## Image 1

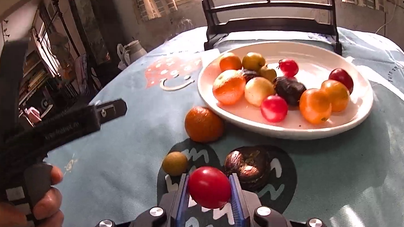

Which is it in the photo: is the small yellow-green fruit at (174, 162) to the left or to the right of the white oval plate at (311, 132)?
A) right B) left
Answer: B)
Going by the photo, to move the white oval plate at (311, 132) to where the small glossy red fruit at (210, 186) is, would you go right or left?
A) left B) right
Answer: A)
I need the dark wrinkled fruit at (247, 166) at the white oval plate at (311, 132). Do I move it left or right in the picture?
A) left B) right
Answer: B)
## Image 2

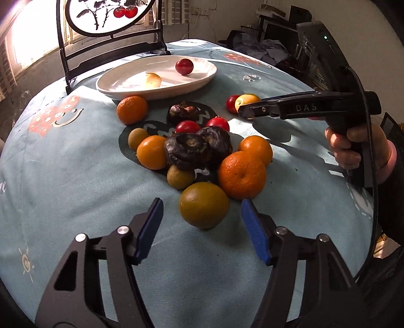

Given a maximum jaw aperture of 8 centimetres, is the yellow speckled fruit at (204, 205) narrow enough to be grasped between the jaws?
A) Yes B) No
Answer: A)
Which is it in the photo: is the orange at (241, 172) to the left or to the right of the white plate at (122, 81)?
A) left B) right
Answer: B)
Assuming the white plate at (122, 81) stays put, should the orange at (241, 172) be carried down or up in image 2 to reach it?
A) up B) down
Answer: A)
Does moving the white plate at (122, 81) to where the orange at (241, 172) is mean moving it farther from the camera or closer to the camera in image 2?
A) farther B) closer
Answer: B)
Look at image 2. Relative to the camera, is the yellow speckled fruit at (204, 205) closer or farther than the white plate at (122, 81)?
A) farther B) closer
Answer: B)
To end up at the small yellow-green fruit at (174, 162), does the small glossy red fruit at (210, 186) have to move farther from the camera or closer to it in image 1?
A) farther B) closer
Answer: A)
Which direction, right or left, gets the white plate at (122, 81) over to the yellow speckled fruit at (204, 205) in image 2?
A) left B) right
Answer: B)
